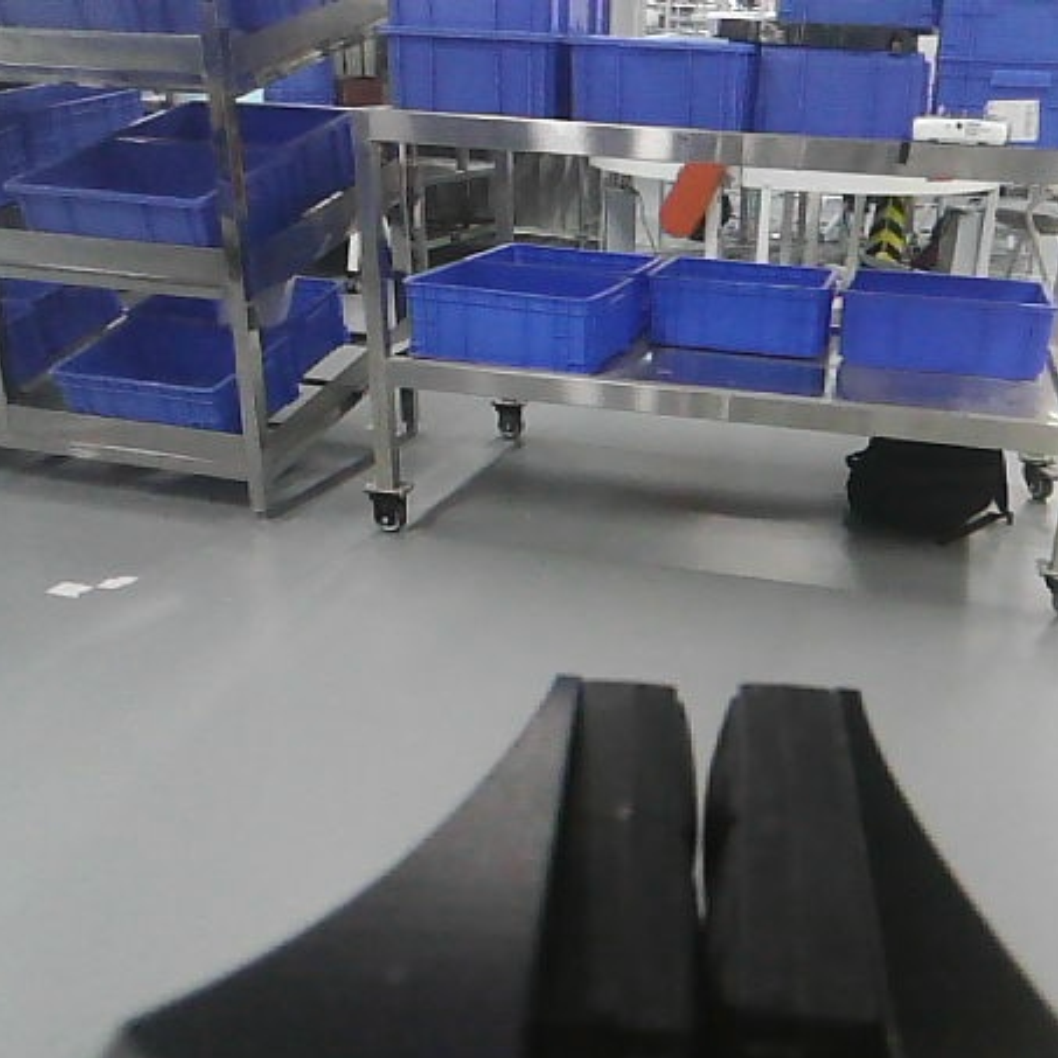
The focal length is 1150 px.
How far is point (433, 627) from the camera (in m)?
2.157
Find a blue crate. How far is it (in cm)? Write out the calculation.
Location: (711, 304)
Opposite edges: (655, 300), (829, 315)
Size in the image = √((829 - 655)² + (315 - 300)²) = 175 px
Physical size ≈ 37.5 cm
Depth = focal length · physical size / size in the image = 1150 · 37.5 / 175 = 246.4 cm
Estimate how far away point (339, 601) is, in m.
2.240
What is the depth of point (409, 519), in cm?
260.6
